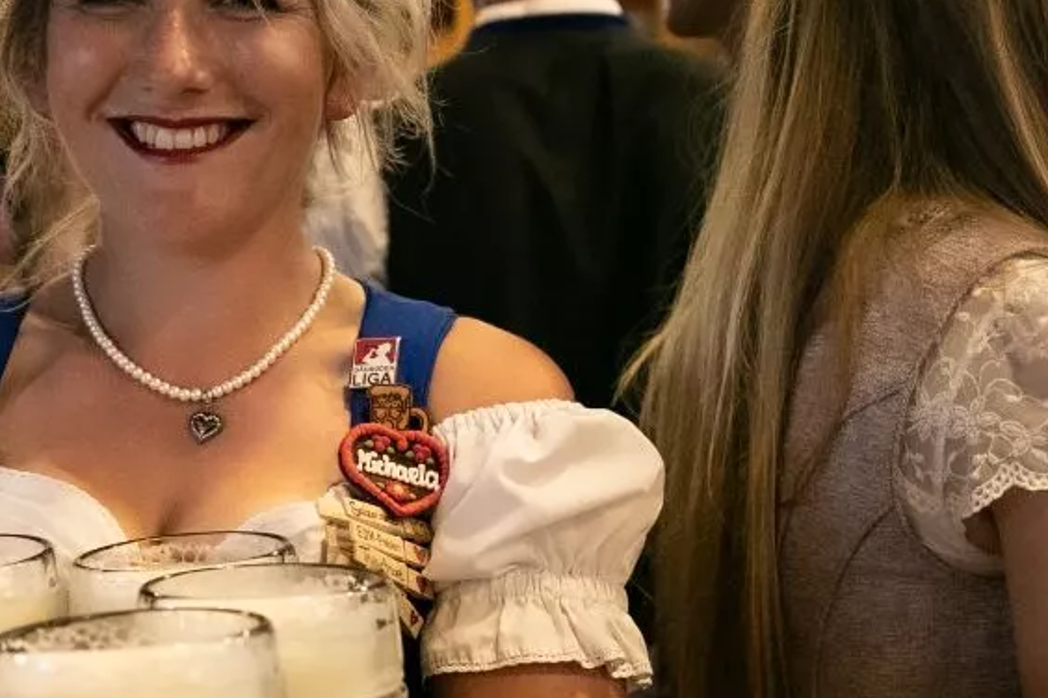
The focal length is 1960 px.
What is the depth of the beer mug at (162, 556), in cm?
92.0
